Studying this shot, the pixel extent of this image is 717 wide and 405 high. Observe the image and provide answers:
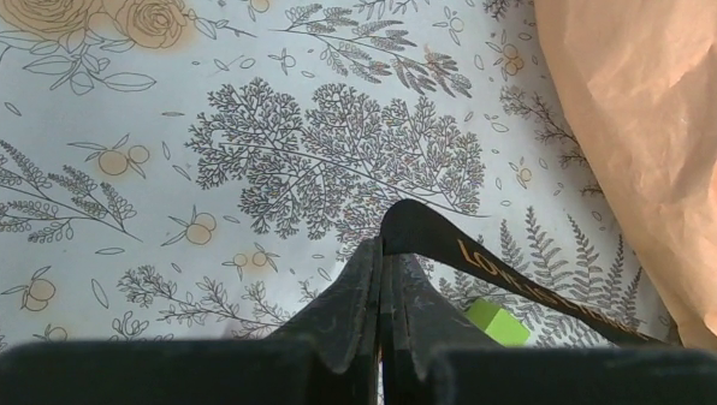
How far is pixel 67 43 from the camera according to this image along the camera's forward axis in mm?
227

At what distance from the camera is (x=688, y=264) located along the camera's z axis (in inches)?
9.93

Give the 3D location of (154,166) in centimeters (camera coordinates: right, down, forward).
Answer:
(-9.1, -1.6, 23.8)

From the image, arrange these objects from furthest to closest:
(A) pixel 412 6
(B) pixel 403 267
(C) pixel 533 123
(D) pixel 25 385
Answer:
(C) pixel 533 123 → (A) pixel 412 6 → (B) pixel 403 267 → (D) pixel 25 385

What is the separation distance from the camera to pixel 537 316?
0.983ft

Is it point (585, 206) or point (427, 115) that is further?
point (585, 206)

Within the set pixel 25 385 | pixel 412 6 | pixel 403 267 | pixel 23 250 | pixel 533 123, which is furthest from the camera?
pixel 533 123

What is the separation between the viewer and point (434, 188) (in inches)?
10.96

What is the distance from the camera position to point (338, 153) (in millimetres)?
263

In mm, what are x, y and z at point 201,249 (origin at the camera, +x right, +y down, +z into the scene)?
(-72, 21, 244)

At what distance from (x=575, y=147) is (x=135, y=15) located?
248 mm

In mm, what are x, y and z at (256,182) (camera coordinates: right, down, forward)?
(-48, -10, 251)

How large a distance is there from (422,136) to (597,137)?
0.296 ft

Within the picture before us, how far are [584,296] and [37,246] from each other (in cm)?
28.8

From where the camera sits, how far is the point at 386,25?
270 mm

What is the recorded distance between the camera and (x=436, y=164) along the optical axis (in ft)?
0.914

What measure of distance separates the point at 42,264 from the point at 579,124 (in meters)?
0.260

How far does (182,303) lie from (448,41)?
191mm

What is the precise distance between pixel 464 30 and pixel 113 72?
17.9cm

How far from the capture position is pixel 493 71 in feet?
0.948

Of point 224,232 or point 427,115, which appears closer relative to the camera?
point 224,232

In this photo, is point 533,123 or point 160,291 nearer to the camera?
point 160,291

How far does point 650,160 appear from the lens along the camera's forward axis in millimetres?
242
